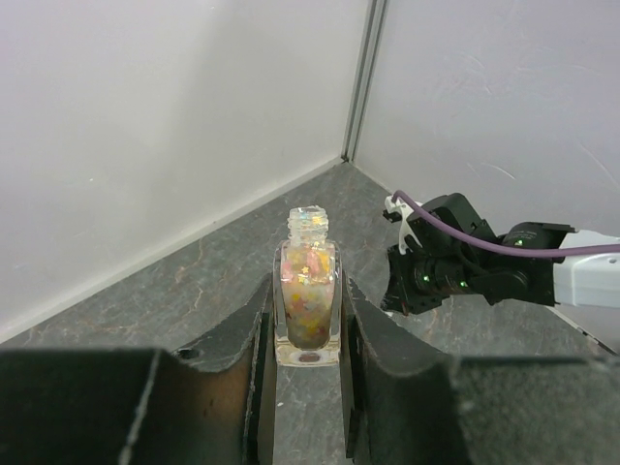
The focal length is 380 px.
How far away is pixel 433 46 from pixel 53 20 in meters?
0.601

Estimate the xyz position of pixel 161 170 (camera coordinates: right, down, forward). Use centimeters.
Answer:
(-25.8, -10.5, 63.4)

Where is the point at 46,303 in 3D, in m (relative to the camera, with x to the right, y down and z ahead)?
(-0.444, 0.116, 0.621)

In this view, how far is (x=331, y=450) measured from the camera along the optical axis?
52.7 centimetres

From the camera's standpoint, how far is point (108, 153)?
551 millimetres

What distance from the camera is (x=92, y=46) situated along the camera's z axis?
45.8 centimetres

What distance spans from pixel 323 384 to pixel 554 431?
59.5cm

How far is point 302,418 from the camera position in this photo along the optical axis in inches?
21.74

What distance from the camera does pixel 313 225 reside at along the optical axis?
11.9 centimetres

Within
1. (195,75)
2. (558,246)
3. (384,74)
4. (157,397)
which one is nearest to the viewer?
(157,397)

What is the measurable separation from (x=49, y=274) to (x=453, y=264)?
0.607 m

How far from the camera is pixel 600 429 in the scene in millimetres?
31

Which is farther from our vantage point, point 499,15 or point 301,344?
point 499,15

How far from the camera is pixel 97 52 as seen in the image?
464mm

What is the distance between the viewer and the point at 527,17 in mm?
581

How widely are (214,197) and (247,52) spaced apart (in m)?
0.281

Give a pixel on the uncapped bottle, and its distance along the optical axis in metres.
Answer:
(308, 291), 0.107 metres

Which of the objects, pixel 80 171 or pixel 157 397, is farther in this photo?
pixel 80 171
